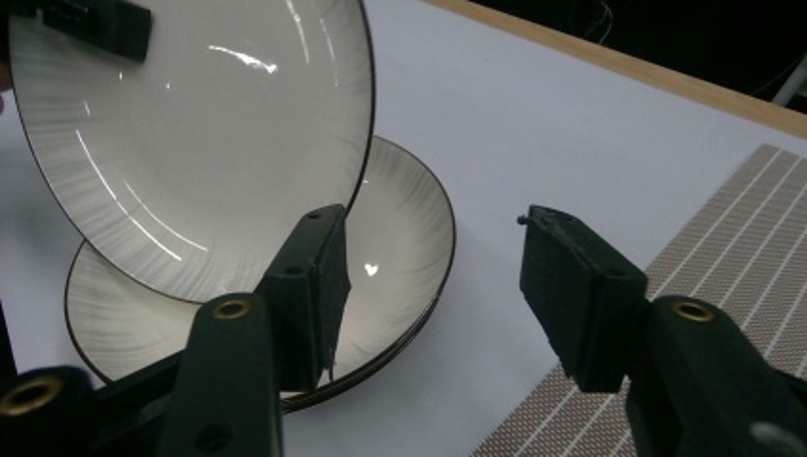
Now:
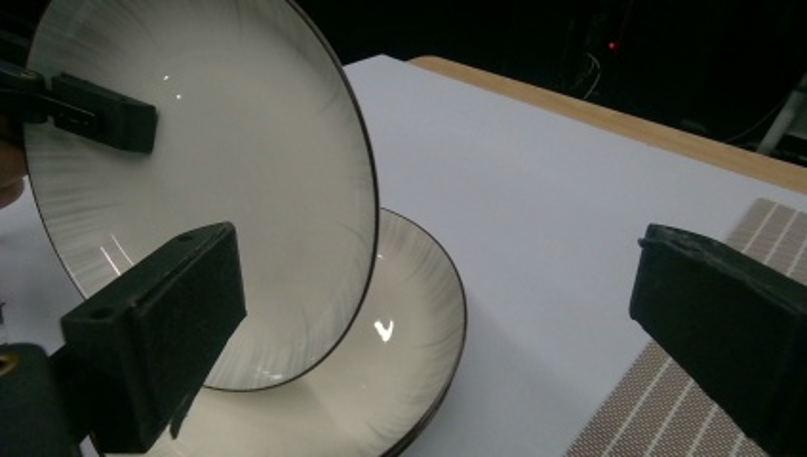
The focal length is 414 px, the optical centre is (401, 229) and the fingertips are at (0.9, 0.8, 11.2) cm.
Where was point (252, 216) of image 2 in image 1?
[246, 131]
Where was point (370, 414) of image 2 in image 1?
[355, 333]
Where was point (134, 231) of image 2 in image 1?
[123, 145]
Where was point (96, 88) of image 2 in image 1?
out of view
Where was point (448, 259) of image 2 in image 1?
[440, 188]
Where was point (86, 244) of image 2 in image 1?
[71, 156]
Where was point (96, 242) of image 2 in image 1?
[81, 155]
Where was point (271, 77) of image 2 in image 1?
out of view
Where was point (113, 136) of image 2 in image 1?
[105, 38]
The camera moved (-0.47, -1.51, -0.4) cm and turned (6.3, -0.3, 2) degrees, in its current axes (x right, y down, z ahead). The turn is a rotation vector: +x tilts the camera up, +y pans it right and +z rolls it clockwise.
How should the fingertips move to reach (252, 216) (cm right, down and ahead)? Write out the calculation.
In image 1: (246, 131)
Lens distortion: small
Without the rotation = (246, 131) rotated by (-6.3, 0.3, -2) degrees = (249, 183)
Shift in y = 183 - 216 = -33 px
Pixels from centre = 183 - 229 = -46 px
Depth = (focal length * move down - pixels from centre * move ahead) / shift = (414 * (-1.51) - (-46) * (-0.4)) / (-33) = (-625.14 - 18.4) / (-33) = -643.54 / (-33) = 19.5 cm
Right of the camera = (x - centre x) * depth / focal length = (252 - 401) * 19.5 / 414 = -7.0 cm
Down from the camera = (y - centre y) * depth / focal length = (216 - 229) * 19.5 / 414 = -0.6 cm
Offset = (right, down, depth) - fingertips = (-7.0, -0.6, 19.5) - (0.9, 0.8, 11.2) = (-7.9, -1.4, 8.3) cm
Is that point where the fingertips would close? no
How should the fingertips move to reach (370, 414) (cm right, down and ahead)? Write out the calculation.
In image 1: (355, 333)
Lens distortion: small
Without the rotation = (355, 333) rotated by (-6.3, 0.3, -2) degrees = (360, 384)
Shift in y = 384 - 414 = -30 px
Pixels from centre = 384 - 229 = 155 px
Depth = (focal length * move down - pixels from centre * move ahead) / shift = (414 * (-1.51) - 155 * (-0.4)) / (-30) = (-625.14 - (-62)) / (-30) = -563.14 / (-30) = 18.8 cm
Right of the camera = (x - centre x) * depth / focal length = (370 - 401) * 18.8 / 414 = -1.4 cm
Down from the camera = (y - centre y) * depth / focal length = (414 - 229) * 18.8 / 414 = 8.4 cm
Offset = (right, down, depth) - fingertips = (-1.4, 8.4, 18.8) - (0.9, 0.8, 11.2) = (-2.3, 7.6, 7.6) cm
Is that point where the fingertips would close? no
